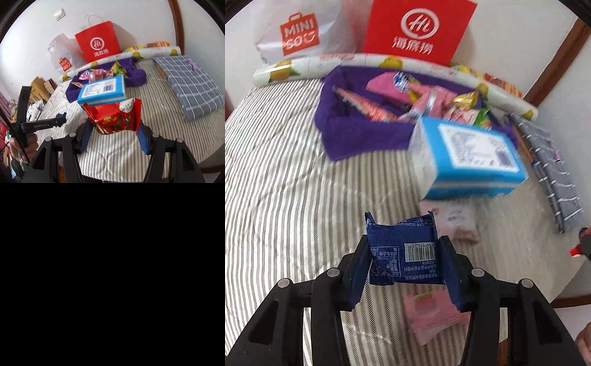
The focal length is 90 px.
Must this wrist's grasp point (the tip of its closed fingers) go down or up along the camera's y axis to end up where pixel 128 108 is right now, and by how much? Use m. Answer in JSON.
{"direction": "up", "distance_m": 0.023}

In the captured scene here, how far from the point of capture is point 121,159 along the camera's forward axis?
0.519 feet

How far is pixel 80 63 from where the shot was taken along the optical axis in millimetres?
537

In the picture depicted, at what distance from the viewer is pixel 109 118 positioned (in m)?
0.092

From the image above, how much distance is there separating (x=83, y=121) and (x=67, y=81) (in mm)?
426

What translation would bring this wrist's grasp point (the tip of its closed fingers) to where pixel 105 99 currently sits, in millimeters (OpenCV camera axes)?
(-26, -27, 121)

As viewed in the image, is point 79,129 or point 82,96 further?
point 82,96

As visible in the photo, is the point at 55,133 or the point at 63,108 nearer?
the point at 55,133

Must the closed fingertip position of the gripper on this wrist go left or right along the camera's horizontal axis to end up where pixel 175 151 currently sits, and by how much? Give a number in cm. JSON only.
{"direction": "right", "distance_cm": 5.1}

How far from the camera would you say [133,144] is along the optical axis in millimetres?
177

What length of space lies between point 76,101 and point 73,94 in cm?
3.2

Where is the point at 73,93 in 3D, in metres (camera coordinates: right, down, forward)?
(-0.184, -0.010, 0.353)

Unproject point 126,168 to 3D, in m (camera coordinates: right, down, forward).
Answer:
(0.026, 0.159, 0.140)

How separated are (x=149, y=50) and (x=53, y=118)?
52.1cm

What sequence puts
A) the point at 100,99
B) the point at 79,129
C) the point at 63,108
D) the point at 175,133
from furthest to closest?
1. the point at 63,108
2. the point at 100,99
3. the point at 175,133
4. the point at 79,129

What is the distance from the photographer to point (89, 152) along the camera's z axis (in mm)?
186

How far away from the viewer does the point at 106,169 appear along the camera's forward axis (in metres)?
0.146

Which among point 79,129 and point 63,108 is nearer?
point 79,129

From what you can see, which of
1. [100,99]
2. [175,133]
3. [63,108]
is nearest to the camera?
[175,133]

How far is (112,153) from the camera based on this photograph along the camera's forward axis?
17.3 centimetres

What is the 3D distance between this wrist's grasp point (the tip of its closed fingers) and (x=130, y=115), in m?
0.042

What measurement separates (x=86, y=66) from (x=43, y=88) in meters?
0.752

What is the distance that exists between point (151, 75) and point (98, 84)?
0.718 ft

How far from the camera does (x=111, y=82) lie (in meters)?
0.270

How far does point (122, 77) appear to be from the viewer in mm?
277

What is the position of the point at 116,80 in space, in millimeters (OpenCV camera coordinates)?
(5, -47, 270)

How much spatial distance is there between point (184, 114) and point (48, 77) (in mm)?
1134
